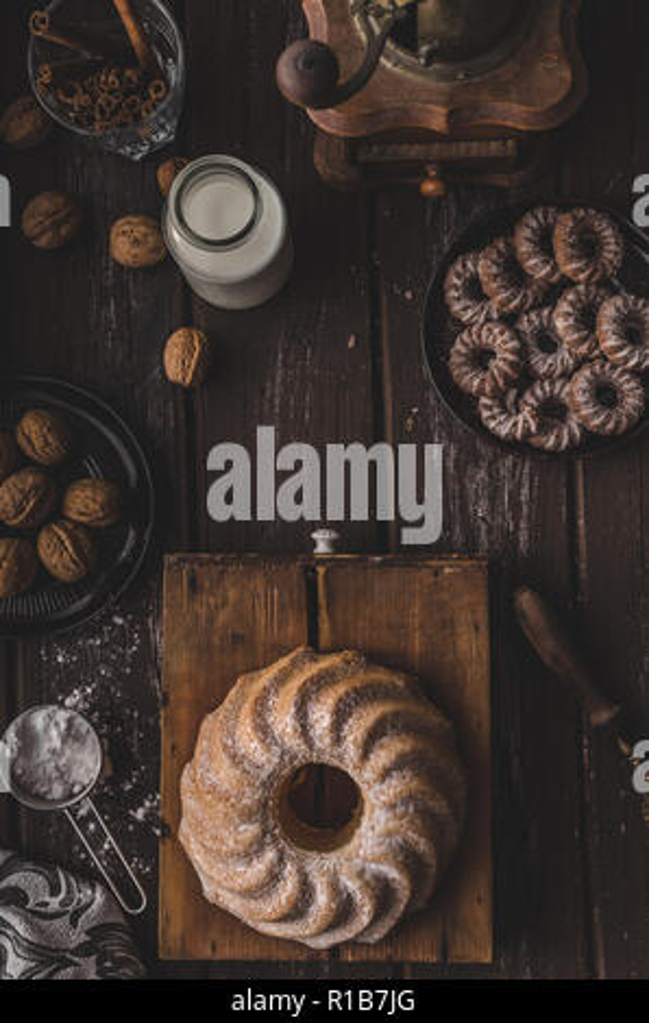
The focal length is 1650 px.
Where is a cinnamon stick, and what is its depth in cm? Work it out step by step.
Position in the image: (72, 38)
Opposite edges: (29, 20), (123, 53)
Apparent span = sqrt((123 - 29)**2 + (53 - 20)**2) = 100 px
Physical span ~ 7.2 cm
Depth = focal length * physical span / apparent span = 1650 * 7.2 / 100 = 118.8 cm
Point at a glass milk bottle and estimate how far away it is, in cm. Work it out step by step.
Position in the image: (229, 231)
Opposite edges: (203, 157), (253, 305)
Apparent span = sqrt((253 - 203)**2 + (305 - 157)**2) = 156 px
Physical span ~ 11.2 cm
Depth = focal length * physical span / apparent span = 1650 * 11.2 / 156 = 118.5 cm
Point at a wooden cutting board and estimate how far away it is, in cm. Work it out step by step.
Position in the image: (325, 617)
Opposite edges: (312, 560), (351, 960)
Apparent span = sqrt((351 - 312)**2 + (960 - 560)**2) = 402 px
Physical span ~ 29.3 cm
Depth = focal length * physical span / apparent span = 1650 * 29.3 / 402 = 120.3 cm
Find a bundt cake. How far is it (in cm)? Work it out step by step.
Position in the image: (297, 849)
Opposite edges: (277, 934), (369, 664)
Apparent span = sqrt((369 - 277)**2 + (934 - 664)**2) = 285 px
Physical span ~ 19.8 cm
Depth = focal length * physical span / apparent span = 1650 * 19.8 / 285 = 114.6 cm
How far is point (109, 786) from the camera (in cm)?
125.1
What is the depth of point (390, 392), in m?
1.264
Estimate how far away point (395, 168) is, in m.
1.219
